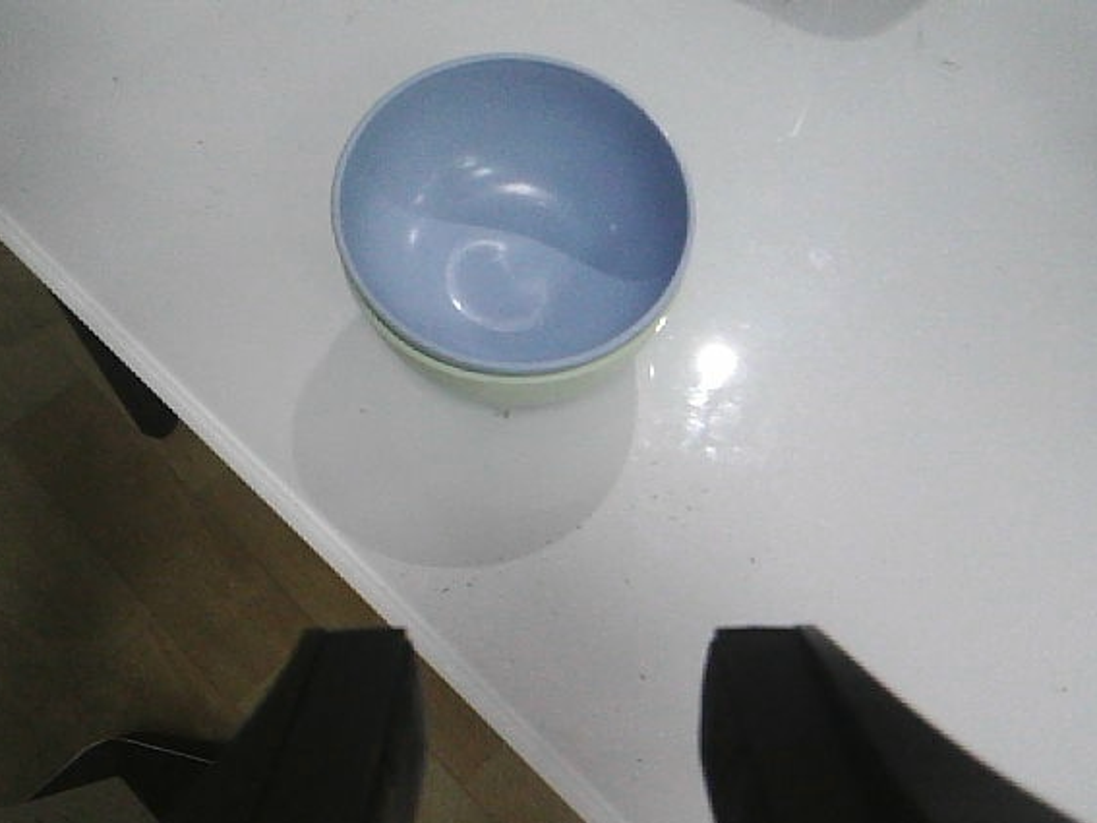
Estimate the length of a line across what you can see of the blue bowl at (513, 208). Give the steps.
Physical span ≈ 13.4 cm
Opposite edges: (333, 214), (689, 214)
Span in pixels = 689 - 333 = 356 px
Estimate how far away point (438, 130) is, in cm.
39.0
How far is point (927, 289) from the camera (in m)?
0.433
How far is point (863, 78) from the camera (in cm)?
49.1
